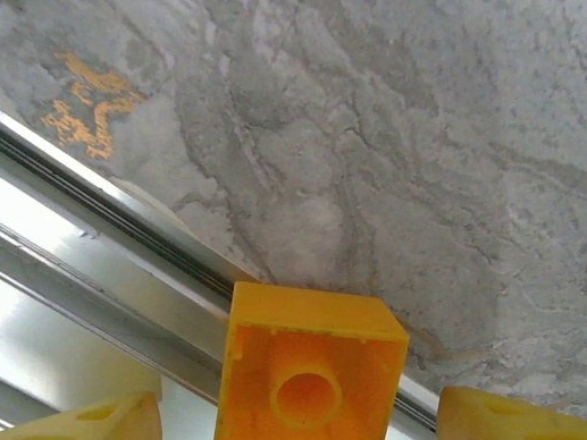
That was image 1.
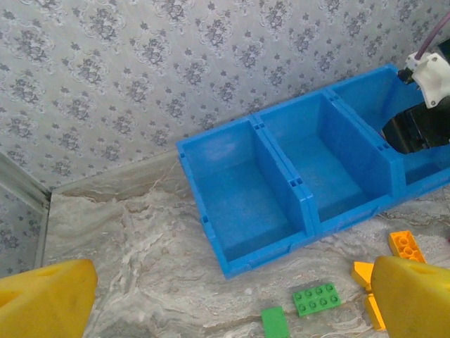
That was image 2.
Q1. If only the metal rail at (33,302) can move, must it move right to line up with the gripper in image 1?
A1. yes

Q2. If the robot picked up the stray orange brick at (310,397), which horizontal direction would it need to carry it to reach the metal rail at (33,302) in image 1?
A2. left

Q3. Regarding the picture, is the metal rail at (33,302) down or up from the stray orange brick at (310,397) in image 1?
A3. up

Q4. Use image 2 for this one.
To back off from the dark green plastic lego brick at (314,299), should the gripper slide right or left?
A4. left

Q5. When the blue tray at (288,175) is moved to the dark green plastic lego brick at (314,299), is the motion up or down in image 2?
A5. down

